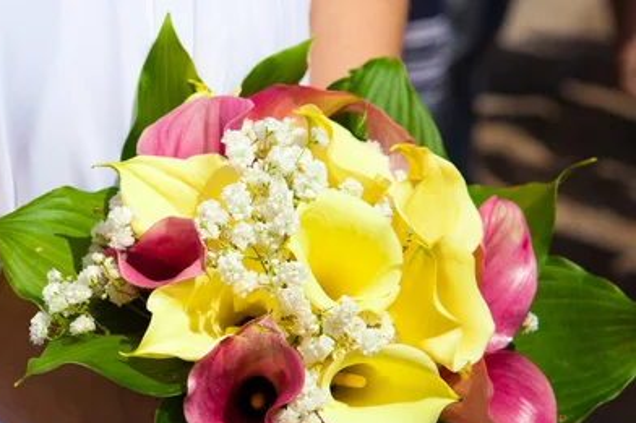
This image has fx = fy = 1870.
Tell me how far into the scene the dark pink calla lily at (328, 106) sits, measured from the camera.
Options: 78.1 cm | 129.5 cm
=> 78.1 cm
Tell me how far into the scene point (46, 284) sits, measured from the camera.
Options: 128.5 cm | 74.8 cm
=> 74.8 cm
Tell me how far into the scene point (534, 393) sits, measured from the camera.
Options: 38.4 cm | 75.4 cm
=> 75.4 cm
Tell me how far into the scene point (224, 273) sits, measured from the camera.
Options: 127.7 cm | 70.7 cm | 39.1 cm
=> 70.7 cm
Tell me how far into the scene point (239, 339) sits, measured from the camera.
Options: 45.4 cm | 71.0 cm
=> 71.0 cm
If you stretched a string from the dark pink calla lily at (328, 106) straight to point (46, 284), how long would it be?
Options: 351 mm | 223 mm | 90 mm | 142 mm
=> 142 mm
